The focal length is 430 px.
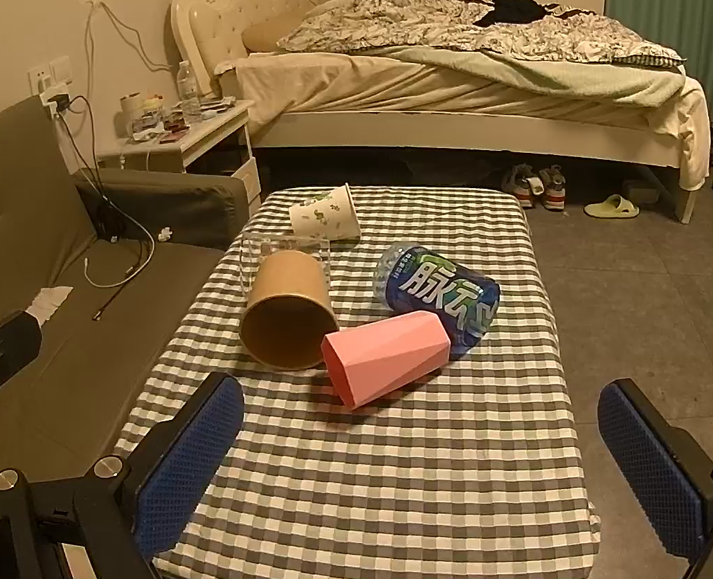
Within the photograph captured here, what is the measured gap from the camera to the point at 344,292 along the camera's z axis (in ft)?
1.563

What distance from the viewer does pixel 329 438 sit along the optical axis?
335mm

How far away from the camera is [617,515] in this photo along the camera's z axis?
65.1 cm

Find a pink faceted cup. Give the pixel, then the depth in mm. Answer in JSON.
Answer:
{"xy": [387, 357], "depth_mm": 331}

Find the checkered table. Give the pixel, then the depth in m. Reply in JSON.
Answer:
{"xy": [394, 516], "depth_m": 0.275}

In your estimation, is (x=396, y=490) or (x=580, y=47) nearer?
(x=396, y=490)

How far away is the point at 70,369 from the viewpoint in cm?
69.1

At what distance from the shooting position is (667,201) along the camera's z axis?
1505mm

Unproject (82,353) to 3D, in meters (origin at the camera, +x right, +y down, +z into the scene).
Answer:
(-0.552, 0.137, 0.721)

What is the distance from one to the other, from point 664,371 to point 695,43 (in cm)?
278.0

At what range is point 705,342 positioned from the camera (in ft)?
3.034

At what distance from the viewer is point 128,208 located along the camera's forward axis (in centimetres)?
101.4

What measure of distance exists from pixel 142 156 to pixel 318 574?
1.243 m

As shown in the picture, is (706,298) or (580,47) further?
(580,47)

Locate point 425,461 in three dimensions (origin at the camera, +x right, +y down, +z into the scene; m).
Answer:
(0.049, 0.134, 0.309)

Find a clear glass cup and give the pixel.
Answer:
[257, 252]

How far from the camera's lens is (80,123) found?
108.7 centimetres

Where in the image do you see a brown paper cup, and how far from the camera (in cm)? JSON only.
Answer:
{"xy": [289, 310], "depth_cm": 43.1}

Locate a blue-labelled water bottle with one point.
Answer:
[439,295]

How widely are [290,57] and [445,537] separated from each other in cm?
166.5

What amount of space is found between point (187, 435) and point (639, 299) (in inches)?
53.71

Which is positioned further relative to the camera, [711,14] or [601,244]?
[711,14]
